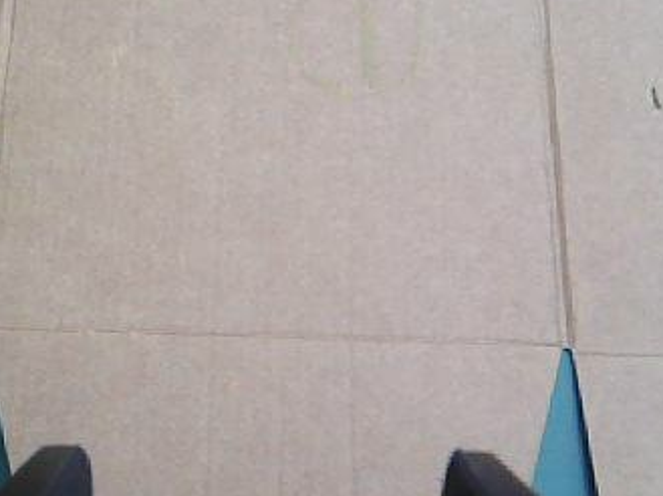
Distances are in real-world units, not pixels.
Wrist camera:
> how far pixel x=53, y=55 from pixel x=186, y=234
82 mm
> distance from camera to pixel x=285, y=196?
326 mm
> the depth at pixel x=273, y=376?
305 mm
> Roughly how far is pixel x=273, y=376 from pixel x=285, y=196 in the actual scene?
60 mm
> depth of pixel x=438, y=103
340 mm
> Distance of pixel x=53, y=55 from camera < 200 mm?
no
